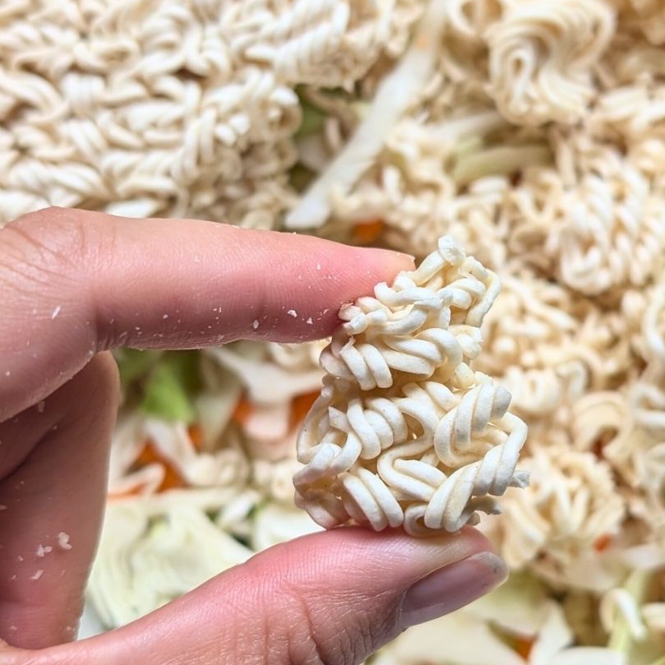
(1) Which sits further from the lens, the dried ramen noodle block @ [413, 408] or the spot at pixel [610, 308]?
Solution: the spot at pixel [610, 308]
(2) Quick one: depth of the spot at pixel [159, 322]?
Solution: 0.189 m
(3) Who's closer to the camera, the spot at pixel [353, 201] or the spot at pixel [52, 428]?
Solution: the spot at pixel [52, 428]
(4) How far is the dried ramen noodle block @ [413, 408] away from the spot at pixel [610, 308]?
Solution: 0.107 m
